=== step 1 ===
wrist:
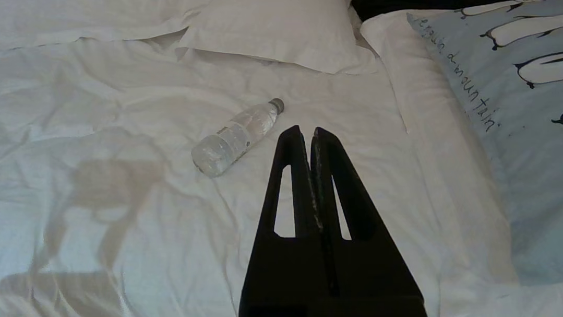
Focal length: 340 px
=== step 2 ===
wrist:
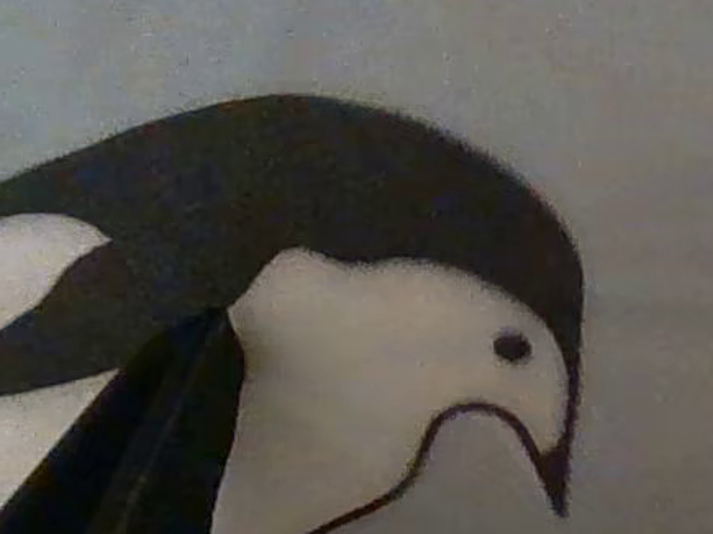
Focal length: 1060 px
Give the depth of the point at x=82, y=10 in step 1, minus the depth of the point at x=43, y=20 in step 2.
28.3 inches

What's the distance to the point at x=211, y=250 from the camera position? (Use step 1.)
18.9 inches

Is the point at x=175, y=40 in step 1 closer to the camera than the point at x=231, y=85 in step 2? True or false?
false

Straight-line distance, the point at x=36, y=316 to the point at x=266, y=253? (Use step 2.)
1.3 inches

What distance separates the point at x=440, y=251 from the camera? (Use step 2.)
5.5 inches

